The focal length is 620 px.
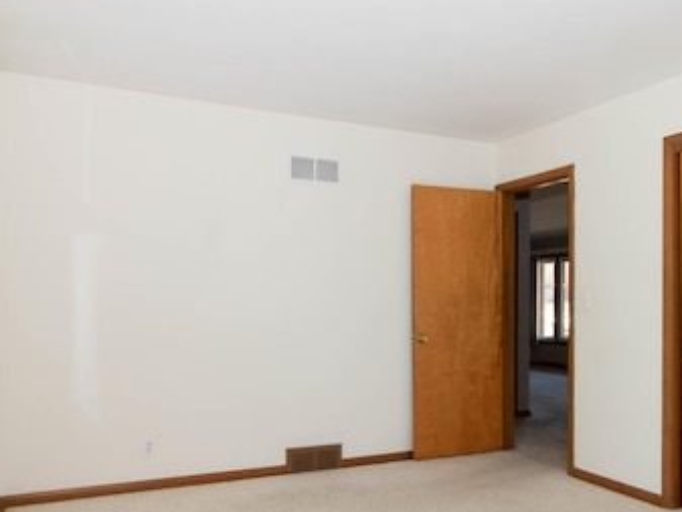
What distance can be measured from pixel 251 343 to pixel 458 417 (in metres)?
1.81

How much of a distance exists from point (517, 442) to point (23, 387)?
3944mm

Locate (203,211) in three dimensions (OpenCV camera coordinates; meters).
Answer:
(-0.93, -0.29, 4.26)

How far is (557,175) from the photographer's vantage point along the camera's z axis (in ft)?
15.3

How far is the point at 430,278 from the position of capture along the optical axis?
4.89 meters

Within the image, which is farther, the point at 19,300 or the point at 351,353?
the point at 351,353

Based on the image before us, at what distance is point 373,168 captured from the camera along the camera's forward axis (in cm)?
487

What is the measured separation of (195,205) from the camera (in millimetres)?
4249

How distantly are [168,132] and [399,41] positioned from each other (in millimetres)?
1721

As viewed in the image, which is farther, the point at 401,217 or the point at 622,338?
the point at 401,217

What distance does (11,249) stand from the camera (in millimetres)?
3780

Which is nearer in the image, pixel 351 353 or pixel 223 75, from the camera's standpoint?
pixel 223 75

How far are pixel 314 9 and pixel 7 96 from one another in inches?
81.1

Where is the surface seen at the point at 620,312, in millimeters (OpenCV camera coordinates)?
(1842, 381, 4023)

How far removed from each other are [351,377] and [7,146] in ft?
8.92

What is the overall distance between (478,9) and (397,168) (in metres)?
2.07

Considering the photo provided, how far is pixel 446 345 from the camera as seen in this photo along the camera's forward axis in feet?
16.1

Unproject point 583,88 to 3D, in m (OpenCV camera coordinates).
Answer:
(1.53, -1.04, 3.97)

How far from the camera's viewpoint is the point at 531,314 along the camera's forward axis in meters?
8.23

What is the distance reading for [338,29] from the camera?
3175 millimetres

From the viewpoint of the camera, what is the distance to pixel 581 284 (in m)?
4.34
